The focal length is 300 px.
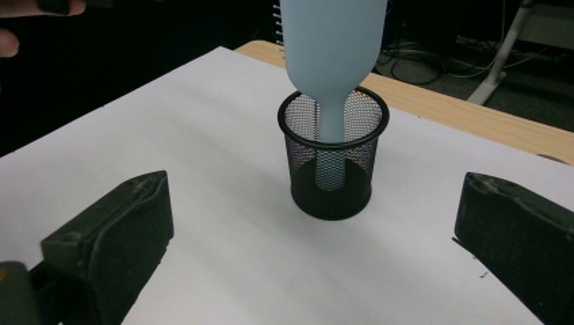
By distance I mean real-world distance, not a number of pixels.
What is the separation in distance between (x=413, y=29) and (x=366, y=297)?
1.798 metres

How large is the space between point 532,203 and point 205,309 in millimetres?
236

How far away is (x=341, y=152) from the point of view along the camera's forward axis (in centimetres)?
22.1

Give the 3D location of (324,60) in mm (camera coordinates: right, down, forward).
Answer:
(26, -69, 199)

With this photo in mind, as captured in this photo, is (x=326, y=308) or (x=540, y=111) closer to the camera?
(x=326, y=308)

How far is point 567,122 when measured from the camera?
1.234m

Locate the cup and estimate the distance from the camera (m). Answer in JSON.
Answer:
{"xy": [332, 163], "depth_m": 0.231}

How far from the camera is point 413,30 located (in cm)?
166.7

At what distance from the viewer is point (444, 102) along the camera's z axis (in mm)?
430

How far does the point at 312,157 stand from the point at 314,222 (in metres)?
0.081

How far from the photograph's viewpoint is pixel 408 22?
170.8cm

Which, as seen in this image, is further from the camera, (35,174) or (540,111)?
(540,111)

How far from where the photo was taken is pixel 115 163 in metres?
0.367

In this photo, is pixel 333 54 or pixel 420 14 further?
pixel 420 14

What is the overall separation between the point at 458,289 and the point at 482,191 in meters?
0.200

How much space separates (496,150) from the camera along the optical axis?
0.325 m

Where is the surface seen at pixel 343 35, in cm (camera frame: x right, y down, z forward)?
(3.6, -8.0, 18.7)

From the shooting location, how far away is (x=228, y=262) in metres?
0.262
